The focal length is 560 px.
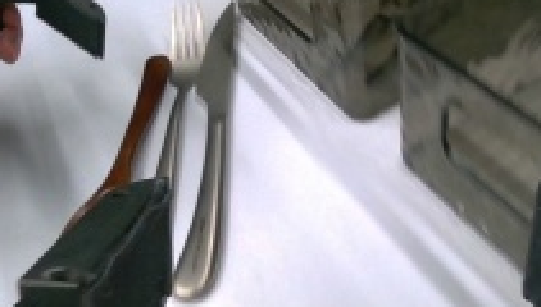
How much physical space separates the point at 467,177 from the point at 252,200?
0.334 ft

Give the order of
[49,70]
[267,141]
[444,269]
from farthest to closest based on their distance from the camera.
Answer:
[49,70], [267,141], [444,269]

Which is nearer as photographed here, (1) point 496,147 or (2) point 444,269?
(1) point 496,147

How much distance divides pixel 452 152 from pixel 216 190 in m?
0.11

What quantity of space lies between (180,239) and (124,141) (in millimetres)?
75

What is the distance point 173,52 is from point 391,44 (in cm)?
16.0

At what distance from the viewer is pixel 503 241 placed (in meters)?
0.22

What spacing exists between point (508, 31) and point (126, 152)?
200 millimetres

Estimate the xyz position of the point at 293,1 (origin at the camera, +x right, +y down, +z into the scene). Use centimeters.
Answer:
(1.3, -8.1, 29.9)

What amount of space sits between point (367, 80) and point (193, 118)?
0.341 feet

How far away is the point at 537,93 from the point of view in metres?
0.29

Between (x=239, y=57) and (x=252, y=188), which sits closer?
(x=252, y=188)

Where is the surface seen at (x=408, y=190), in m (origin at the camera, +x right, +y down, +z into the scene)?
(0.065, 0.017, 0.257)

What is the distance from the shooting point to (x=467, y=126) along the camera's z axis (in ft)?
0.67

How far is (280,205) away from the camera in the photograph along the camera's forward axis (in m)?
0.27

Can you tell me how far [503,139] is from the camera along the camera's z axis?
186 millimetres

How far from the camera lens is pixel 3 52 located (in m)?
0.28

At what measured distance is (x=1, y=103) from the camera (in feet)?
1.21

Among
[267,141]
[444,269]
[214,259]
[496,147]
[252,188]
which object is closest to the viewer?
[496,147]

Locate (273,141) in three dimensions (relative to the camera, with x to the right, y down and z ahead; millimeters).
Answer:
(2, -6, 298)

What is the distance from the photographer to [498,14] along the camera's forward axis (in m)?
0.25

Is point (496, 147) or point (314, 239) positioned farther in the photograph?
point (314, 239)

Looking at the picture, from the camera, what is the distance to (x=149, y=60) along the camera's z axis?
362 mm
